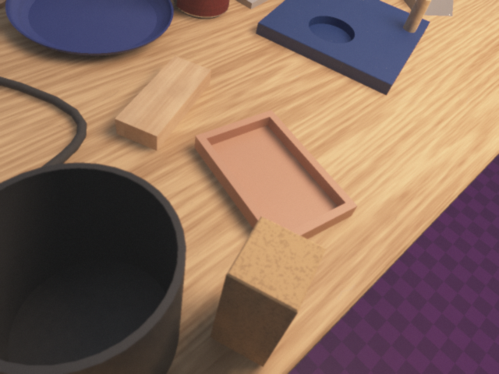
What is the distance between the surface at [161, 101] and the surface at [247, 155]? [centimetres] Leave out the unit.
7
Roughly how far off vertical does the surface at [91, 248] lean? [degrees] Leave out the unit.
0
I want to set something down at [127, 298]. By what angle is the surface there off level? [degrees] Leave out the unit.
0
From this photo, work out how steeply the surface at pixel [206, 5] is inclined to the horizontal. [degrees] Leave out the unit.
90
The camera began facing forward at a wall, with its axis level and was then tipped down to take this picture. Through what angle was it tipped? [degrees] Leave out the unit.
51
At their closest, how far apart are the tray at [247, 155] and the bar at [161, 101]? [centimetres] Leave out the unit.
2
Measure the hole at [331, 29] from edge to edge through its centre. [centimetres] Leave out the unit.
5
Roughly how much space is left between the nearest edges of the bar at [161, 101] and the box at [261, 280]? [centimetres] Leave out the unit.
11
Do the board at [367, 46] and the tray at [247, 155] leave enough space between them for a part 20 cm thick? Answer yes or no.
no
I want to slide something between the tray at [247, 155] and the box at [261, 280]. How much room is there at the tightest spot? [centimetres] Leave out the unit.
3
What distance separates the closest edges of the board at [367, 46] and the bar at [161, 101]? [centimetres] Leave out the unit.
9
